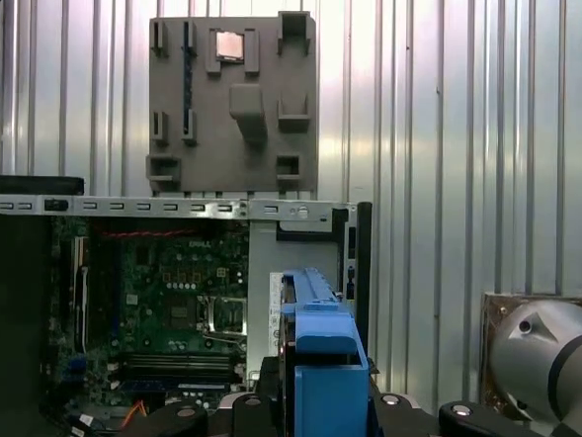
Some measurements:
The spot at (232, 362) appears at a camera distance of 46.7 centimeters.
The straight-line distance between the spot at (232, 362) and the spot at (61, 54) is 44.2 centimeters.
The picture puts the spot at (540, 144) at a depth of 50.7 centimeters.
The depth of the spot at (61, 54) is 49.6 centimeters.
